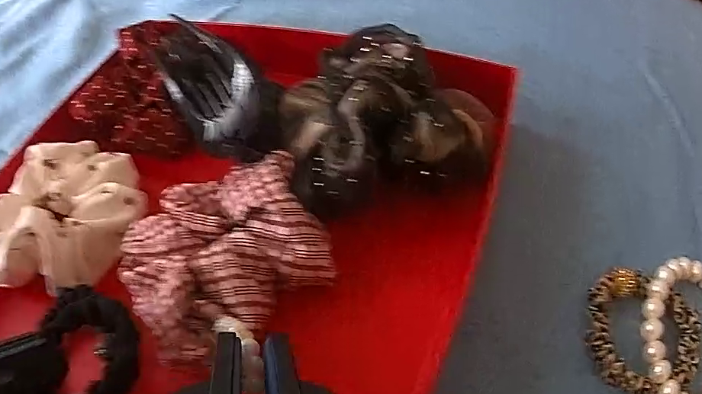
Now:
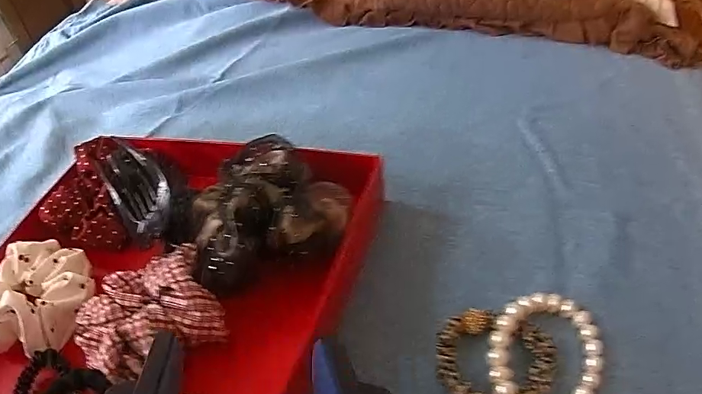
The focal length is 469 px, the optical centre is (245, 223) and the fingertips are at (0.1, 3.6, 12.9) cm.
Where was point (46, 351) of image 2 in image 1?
[76, 288]
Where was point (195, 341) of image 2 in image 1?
[296, 284]
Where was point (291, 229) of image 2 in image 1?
[430, 141]
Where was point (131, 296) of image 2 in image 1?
[204, 217]
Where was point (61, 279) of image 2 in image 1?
[100, 191]
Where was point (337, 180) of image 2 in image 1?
[469, 89]
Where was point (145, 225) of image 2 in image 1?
[217, 125]
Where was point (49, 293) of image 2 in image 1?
[84, 210]
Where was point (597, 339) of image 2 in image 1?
out of view
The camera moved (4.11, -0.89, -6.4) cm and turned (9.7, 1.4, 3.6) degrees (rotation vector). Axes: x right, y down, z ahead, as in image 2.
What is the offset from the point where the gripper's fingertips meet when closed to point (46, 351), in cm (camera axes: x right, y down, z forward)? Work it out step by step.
In image 1: (76, 288)
Lens distortion: too large to triangulate
Estimated depth ≈ 25.0 cm
Right of the camera ≈ -11.7 cm
Down from the camera ≈ 7.5 cm
Offset = (right, down, depth) − fingertips = (-11.7, 7.5, 25.0) − (0.1, 3.6, 12.9) = (-11.8, 3.9, 12.1) cm
Between the fingers? no
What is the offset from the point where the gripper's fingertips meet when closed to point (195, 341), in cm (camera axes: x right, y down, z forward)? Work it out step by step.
In image 1: (296, 284)
Lens distortion: small
Without the rotation = (296, 284) rotated by (-9.7, -1.4, -3.6) degrees = (292, 364)
Parallax in x = 292 − 195 = 97 px
Pixels from centre = 292 − 245 = 47 px
Depth = (focal length × move right − pixels from centre × move ahead) ÷ parallax = (469 × 4.11 − 47 × (-6.4)) ÷ 97 = (1927.59 − (-300.8)) ÷ 97 = 2228.39 ÷ 97 = 23.0 cm
Right of the camera = (x − centre x) × depth ÷ focal length = (195 − 245) × 23.0 ÷ 469 = -2.5 cm
Down from the camera = (y − centre y) × depth ÷ focal length = (341 − 223) × 23.0 ÷ 469 = 5.8 cm
Offset = (right, down, depth) − fingertips = (-2.5, 5.8, 23.0) − (0.1, 3.6, 12.9) = (-2.6, 2.2, 10.1) cm
Between the fingers? no
